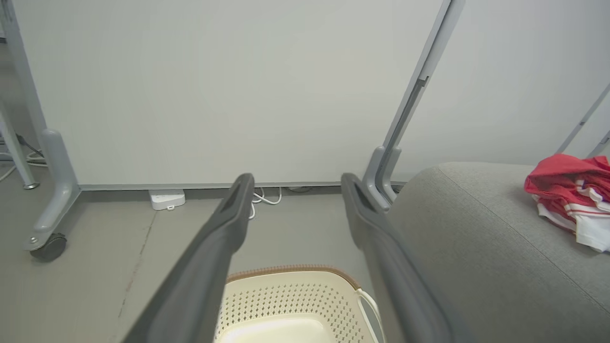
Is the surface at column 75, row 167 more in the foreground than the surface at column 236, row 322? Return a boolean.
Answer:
False
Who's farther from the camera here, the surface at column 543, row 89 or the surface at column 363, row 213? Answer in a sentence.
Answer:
Of the surface at column 543, row 89 and the surface at column 363, row 213, the more distant from the viewpoint is the surface at column 543, row 89.
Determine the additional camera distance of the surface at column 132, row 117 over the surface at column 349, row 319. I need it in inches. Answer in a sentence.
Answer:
The surface at column 132, row 117 sits deeper in the scene than the surface at column 349, row 319, by 4.7 inches.
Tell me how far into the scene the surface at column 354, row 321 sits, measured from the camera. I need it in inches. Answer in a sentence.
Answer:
The distance between the lens and the surface at column 354, row 321 is 17.2 inches.
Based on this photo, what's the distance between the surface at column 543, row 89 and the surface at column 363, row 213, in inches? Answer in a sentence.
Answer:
Measured point to point, the surface at column 543, row 89 and the surface at column 363, row 213 are 52.6 inches apart.
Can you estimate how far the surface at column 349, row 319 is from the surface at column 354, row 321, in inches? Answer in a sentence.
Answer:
distance from the surface at column 354, row 321 to the surface at column 349, row 319 is roughly 0.7 inches
